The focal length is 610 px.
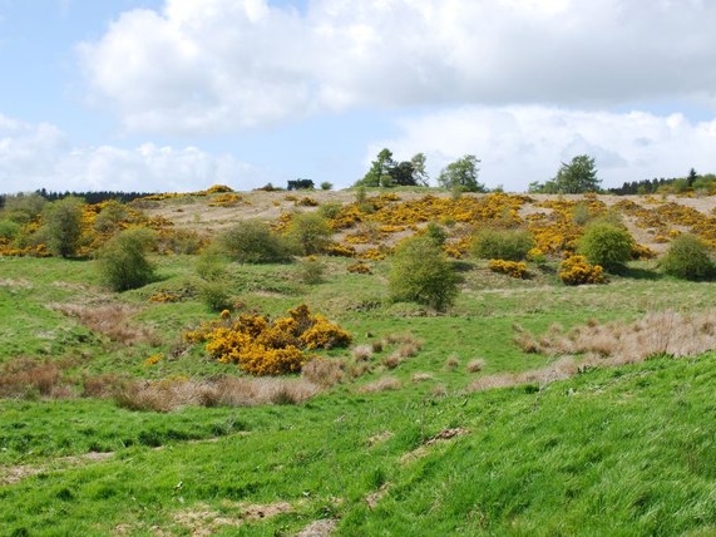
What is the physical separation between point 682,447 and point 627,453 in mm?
655

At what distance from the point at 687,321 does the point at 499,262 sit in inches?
943

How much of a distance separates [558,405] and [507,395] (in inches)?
130

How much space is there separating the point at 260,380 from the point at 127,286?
2958 centimetres

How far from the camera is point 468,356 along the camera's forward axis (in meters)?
27.8

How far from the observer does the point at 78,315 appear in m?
39.3

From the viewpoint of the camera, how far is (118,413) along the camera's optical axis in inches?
712

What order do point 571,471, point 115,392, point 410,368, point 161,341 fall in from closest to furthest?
point 571,471 < point 115,392 < point 410,368 < point 161,341

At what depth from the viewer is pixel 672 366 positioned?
12.3 m

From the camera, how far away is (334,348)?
101 ft

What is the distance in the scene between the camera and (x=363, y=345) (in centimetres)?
3040

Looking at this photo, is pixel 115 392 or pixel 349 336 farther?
pixel 349 336

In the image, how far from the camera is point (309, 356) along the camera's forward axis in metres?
29.1

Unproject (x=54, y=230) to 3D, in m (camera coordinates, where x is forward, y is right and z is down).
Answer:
(60.94, -29.99, -3.78)

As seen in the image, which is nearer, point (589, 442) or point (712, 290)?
point (589, 442)

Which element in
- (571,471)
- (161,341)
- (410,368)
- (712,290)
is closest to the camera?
(571,471)

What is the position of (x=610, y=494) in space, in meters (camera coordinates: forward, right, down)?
(7.02, 2.90, 2.60)

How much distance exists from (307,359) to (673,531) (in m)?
23.4

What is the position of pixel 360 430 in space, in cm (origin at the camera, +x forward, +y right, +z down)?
(1323, 6, 350)

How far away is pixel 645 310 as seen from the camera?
35.9m

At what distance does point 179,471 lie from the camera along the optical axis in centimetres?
1251

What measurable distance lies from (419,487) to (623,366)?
24.7 ft

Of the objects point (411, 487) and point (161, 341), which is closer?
point (411, 487)
